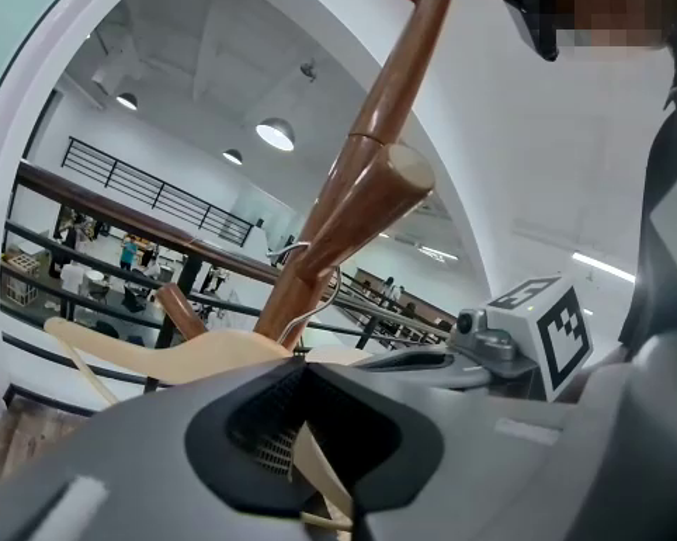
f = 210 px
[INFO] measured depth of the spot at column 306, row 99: 120.9 inches
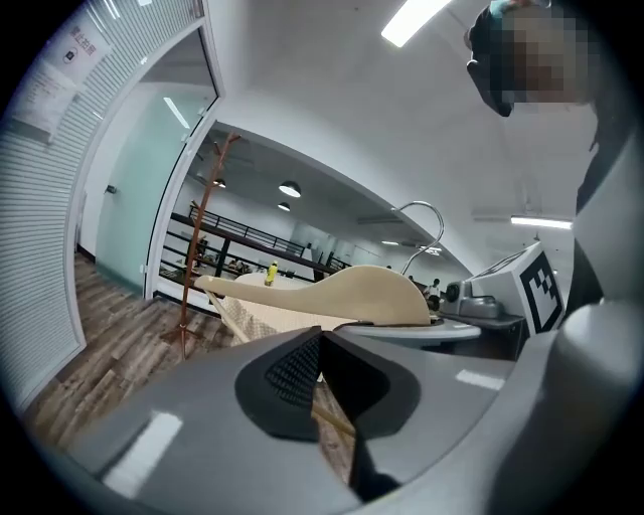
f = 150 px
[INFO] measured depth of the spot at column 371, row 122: 71.7 inches
